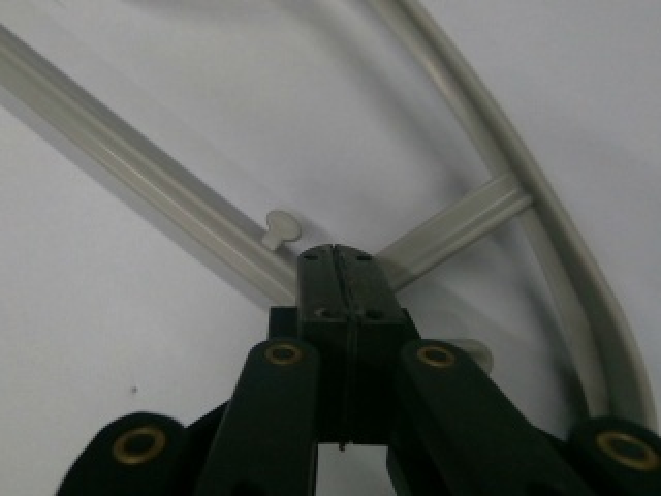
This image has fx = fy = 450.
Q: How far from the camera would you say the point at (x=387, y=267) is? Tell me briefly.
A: The depth is 10.0 cm.
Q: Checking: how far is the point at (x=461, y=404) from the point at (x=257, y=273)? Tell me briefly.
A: My estimate is 6.7 cm.
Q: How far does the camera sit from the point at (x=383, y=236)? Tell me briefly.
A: Around 12.6 cm.
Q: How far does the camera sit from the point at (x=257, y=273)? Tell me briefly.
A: Its depth is about 11.7 cm.
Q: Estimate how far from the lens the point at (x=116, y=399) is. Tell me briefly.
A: 11.4 cm or so.
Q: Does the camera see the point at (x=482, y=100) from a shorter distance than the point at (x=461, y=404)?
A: no
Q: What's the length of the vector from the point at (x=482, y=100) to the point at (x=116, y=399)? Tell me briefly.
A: Estimated: 12.0 cm.
